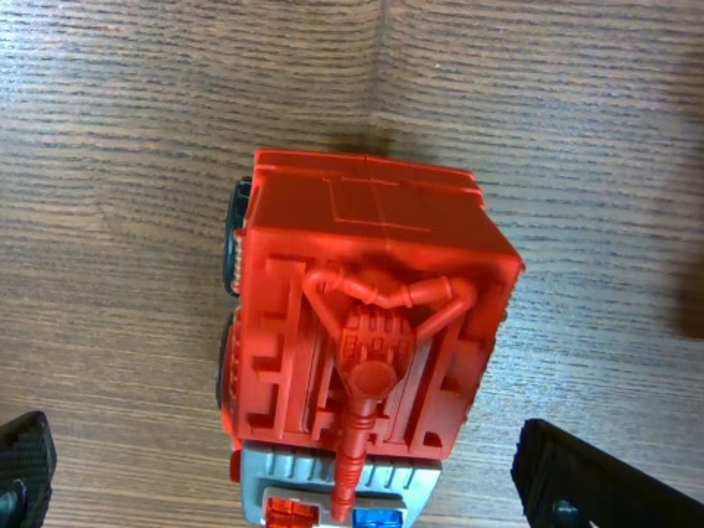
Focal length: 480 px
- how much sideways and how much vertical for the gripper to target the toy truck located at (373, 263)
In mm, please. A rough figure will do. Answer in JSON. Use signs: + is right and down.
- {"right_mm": 13, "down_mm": -40}
